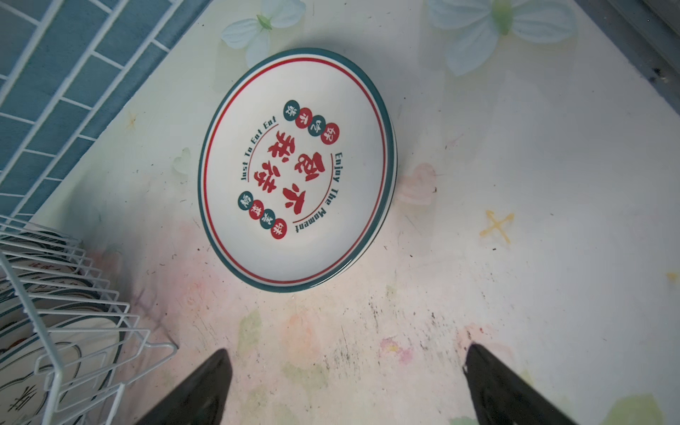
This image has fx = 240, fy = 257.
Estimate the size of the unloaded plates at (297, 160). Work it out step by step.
True size ≈ 19.2 cm
Edges: (285, 291), (309, 48)
Apparent size = √((309 - 285)² + (291 - 48)²) = 244 px
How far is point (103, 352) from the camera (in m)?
0.29
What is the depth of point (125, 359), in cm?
32.9
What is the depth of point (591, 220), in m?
0.16
